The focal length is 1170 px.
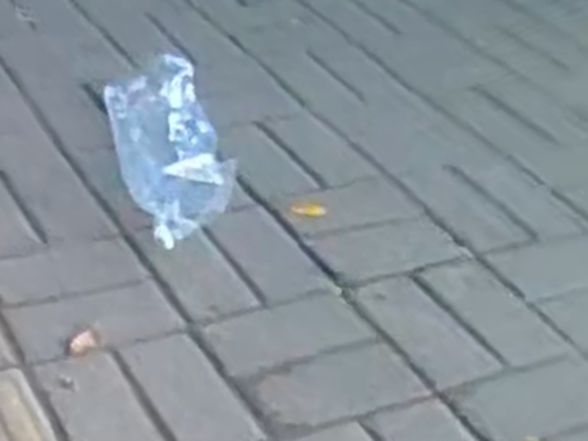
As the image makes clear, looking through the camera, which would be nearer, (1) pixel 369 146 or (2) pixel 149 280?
(2) pixel 149 280

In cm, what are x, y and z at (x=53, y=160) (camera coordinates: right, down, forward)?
(-33.2, -8.3, 159.4)

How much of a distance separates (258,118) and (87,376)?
0.64 metres

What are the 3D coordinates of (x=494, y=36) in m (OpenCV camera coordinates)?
(0.350, -0.325, 2.149)

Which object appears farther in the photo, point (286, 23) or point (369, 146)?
point (286, 23)

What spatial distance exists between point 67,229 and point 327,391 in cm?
40.8

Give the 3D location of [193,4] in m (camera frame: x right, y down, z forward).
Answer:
(-0.185, -0.397, 2.154)

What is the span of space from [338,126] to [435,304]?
0.42m

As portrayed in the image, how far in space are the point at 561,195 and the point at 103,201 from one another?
0.64m

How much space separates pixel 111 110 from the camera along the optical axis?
5.568ft

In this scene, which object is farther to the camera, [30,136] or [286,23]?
[286,23]

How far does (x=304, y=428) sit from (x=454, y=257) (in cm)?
37.8

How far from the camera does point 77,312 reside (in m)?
1.33

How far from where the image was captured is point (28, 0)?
2.04 meters

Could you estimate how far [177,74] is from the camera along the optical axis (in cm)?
171.0

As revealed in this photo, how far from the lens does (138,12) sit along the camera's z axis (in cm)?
207.0

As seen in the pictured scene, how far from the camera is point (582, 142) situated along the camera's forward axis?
5.977 feet

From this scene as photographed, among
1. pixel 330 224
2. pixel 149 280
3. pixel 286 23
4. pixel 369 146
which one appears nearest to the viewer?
pixel 149 280

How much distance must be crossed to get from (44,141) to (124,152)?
0.14m

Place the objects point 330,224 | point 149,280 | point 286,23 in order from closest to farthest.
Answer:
point 149,280 < point 330,224 < point 286,23

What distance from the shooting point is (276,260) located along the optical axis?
1.46 m

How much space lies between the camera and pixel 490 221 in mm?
1596

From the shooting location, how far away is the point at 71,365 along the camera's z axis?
124.0 cm
